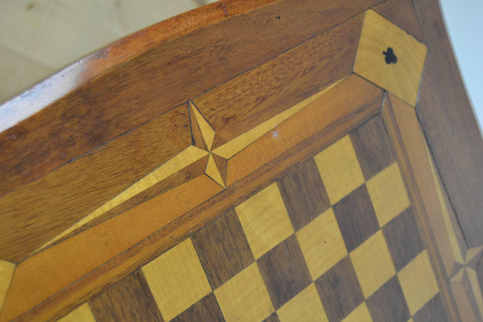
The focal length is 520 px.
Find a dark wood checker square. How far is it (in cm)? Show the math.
Position in the image: (223, 248)
Endpoints: (217, 287), (227, 213)
Size in the image = √((227 − 217)² + (287 − 213)²) = 75 px
True size ≈ 5.6 cm
Depth = focal length × true size ÷ size in the image = 520 × 5.6 ÷ 75 = 38.8 cm
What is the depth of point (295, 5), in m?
0.37
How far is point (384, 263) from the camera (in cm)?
45.7
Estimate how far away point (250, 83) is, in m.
0.38
